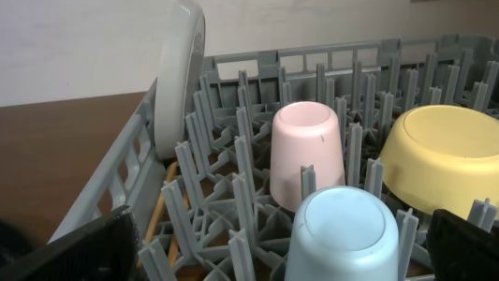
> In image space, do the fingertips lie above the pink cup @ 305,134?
No.
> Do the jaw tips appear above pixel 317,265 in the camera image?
Yes.
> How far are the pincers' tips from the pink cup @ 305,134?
My estimate: 0.159 m.
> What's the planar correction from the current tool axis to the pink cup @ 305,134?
It's 0.019 m right and 0.051 m down.
